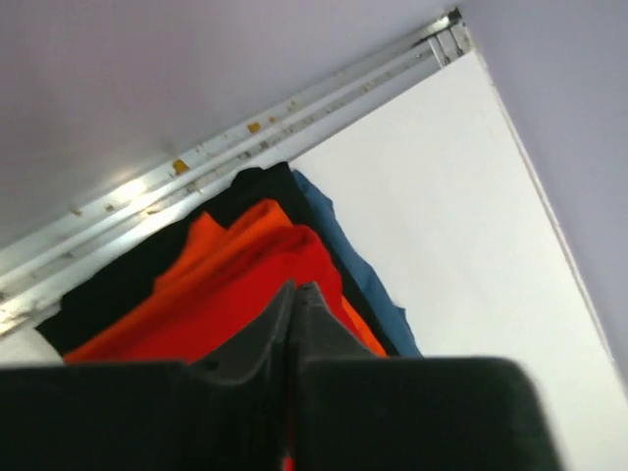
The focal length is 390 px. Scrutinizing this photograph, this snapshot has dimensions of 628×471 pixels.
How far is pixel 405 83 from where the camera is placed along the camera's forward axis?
470 mm

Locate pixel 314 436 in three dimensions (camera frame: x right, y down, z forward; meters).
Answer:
(0.000, 0.015, 0.030)

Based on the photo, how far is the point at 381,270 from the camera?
0.43 m

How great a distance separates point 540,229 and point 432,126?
0.24 meters

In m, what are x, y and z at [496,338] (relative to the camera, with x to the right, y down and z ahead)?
(0.240, 0.131, 0.510)

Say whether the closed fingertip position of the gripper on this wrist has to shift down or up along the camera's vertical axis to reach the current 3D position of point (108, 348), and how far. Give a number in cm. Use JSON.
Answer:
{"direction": "down", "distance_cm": 5.5}

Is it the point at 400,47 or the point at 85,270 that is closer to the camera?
the point at 85,270

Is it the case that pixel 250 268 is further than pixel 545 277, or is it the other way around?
pixel 545 277

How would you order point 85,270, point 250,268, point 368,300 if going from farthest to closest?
point 368,300, point 85,270, point 250,268

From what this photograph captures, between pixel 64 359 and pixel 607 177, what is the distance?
0.62m

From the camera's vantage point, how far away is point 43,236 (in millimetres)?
313

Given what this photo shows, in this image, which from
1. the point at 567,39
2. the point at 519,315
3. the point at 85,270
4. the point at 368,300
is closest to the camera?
the point at 85,270

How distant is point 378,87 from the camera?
0.46 meters

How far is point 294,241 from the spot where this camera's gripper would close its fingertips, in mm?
141

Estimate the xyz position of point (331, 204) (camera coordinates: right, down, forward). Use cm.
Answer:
(1.5, -3.6, 39.1)

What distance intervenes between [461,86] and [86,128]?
0.44m

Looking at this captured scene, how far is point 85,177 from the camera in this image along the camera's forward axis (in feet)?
0.97

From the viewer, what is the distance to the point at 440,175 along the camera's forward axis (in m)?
0.48

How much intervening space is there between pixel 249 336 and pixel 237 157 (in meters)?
0.32

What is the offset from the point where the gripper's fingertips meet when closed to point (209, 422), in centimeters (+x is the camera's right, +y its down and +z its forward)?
(-0.5, 0.0, -11.0)

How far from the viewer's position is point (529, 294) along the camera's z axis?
21.36 inches

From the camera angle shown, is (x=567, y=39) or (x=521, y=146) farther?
(x=521, y=146)

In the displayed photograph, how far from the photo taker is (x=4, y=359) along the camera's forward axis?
0.28 metres

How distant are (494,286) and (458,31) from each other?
349mm

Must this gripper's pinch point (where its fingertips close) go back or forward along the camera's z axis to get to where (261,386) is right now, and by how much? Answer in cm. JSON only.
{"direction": "back", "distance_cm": 9.7}

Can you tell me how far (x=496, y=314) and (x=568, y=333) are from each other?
0.17 metres

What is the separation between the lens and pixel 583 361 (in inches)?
23.47
